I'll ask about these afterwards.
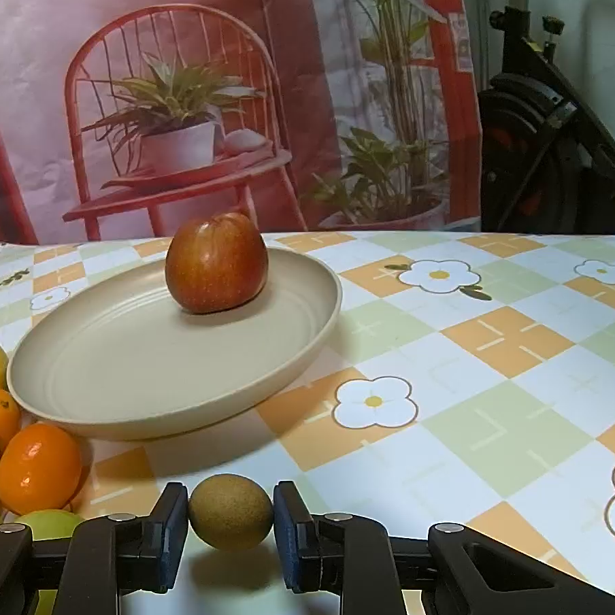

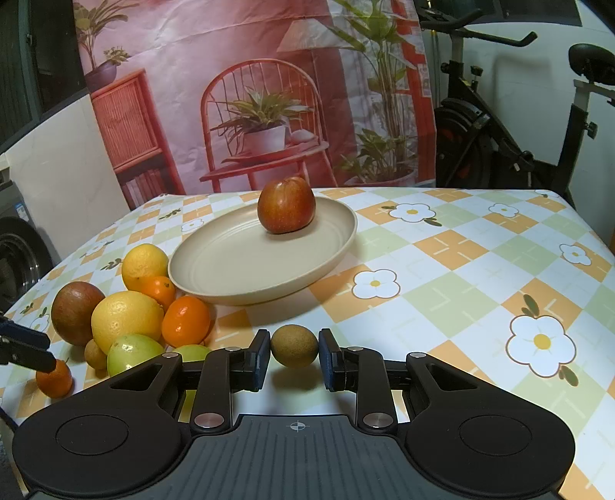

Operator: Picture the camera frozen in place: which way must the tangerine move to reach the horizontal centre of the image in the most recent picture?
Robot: Right
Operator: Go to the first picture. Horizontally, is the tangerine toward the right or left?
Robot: Left
